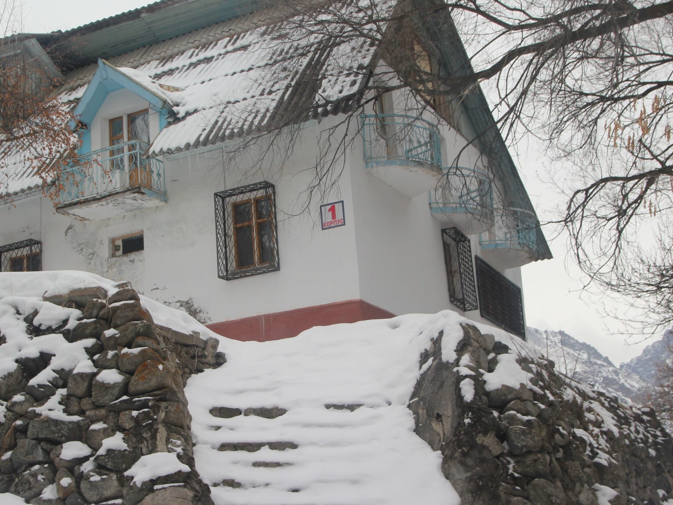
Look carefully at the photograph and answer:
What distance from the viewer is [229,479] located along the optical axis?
6.93 metres

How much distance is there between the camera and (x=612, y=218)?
10.2m

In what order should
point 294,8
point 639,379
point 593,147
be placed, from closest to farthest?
point 593,147 < point 294,8 < point 639,379

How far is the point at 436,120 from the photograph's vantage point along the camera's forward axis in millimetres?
17383

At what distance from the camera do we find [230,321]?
13159mm

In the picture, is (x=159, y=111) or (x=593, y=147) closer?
(x=593, y=147)

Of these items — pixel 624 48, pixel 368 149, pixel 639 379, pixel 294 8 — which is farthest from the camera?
pixel 639 379

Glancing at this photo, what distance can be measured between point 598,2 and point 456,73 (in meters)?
3.64

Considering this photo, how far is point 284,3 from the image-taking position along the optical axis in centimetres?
1128

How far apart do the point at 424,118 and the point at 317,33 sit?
244 inches

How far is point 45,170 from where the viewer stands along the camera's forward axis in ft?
45.1

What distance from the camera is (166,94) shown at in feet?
46.9

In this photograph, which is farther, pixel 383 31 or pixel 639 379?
pixel 639 379

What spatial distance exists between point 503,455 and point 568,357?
18.9ft

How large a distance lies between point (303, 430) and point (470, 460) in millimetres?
1693

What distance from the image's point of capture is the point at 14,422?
21.5 feet

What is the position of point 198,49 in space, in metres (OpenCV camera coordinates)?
(-2.90, -4.27, 16.61)

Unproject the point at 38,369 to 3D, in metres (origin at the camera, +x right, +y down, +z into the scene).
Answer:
(-2.62, 1.03, 6.88)

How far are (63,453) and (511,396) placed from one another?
3826 mm

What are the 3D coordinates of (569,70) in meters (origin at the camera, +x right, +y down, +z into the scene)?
(2.36, -1.86, 8.27)

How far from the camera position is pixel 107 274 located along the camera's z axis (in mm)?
14686

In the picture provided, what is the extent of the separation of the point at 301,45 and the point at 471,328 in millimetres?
5447

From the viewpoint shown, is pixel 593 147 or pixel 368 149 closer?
pixel 593 147
